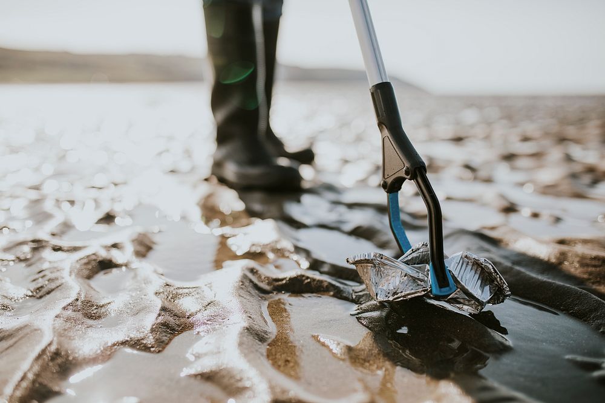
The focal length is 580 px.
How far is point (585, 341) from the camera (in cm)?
47.6
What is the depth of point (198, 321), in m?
0.499
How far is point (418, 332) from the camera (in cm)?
48.1
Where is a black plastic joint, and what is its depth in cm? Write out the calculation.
Position in the image: (394, 141)
Opposite edges: (380, 83), (398, 190)
Span in pixels = √((398 - 380)² + (190 - 83)²) = 109 px
True span ≈ 10.0 cm
Distance from the camera = focal length × true span / span in pixels = 580 × 10.0 / 109 = 53.2 cm
